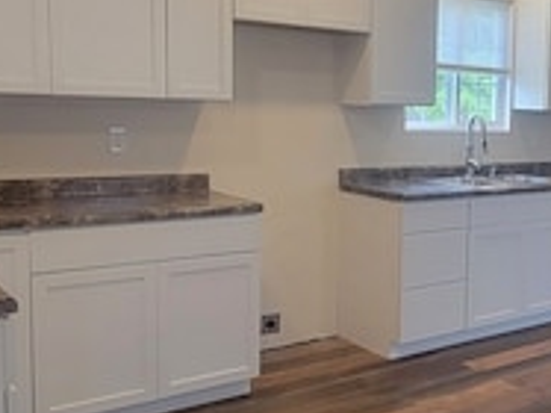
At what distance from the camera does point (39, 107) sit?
379 centimetres

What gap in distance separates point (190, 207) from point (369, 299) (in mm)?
1234

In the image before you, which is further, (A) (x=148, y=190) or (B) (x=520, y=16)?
(B) (x=520, y=16)

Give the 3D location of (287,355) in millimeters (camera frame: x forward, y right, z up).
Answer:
(4316, 90, -758)

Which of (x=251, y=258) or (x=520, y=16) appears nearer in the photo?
(x=251, y=258)

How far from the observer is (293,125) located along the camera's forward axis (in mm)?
4319

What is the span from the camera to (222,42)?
3.75 meters

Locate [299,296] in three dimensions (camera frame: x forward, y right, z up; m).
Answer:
(4.46, 0.15, -0.48)

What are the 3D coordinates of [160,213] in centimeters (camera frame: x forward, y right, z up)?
(340, -41, -3)

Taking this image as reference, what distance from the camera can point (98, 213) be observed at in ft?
11.0

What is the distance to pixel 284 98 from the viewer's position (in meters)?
4.28

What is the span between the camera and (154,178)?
402 cm

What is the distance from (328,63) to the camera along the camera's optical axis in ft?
14.3

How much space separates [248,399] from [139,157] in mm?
1198

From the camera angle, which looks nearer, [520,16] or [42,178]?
[42,178]

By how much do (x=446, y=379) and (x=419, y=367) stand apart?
210 mm

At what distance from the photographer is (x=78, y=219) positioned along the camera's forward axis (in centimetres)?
329

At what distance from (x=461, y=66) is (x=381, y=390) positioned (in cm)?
213

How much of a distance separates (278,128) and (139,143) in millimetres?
683

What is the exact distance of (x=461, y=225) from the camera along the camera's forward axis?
13.9 ft

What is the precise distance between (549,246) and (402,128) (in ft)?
3.65
